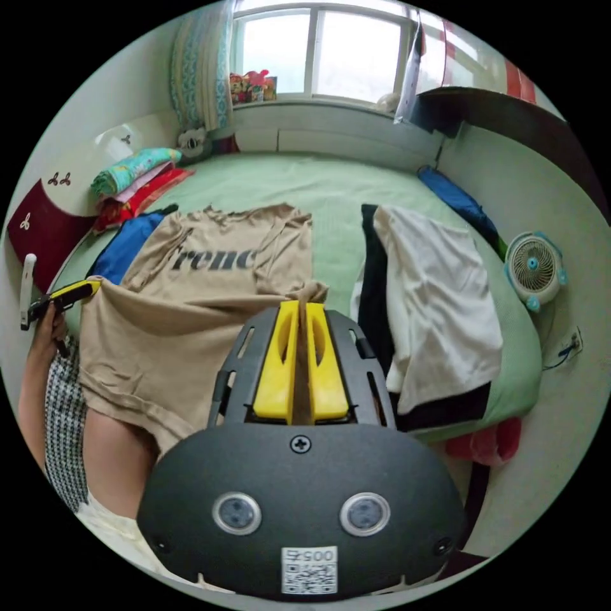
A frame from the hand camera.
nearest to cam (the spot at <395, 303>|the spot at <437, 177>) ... spot at <395, 303>
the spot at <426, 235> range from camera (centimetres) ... 23
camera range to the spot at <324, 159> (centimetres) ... 95
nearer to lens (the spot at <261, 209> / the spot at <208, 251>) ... spot at <208, 251>
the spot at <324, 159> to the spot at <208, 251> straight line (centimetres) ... 110
